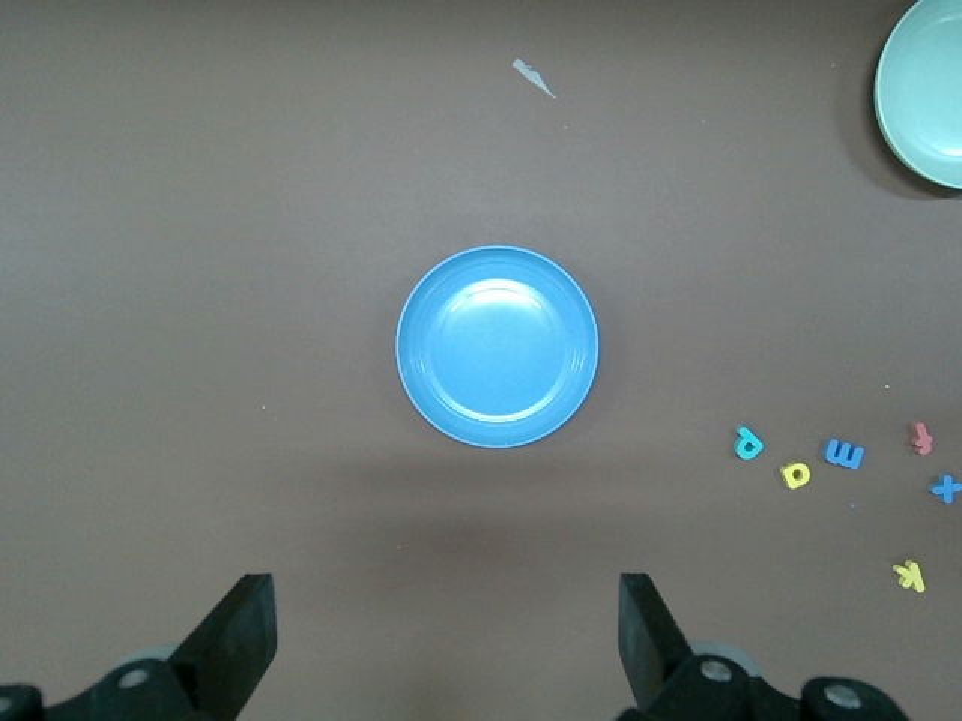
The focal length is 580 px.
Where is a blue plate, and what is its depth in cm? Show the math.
Position in the image: (496, 347)
Opposite edges: (396, 347), (598, 347)
Size in pixels = 598 - 396 = 202 px
Real size ≈ 19.7 cm
Distance from the camera = focal length * real size / size in pixels = 580 * 19.7 / 202 = 56.6 cm
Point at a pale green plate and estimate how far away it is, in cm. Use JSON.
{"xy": [923, 90], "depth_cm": 55.9}
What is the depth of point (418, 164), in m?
0.580
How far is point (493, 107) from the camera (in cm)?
57.5
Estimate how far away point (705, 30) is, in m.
0.568
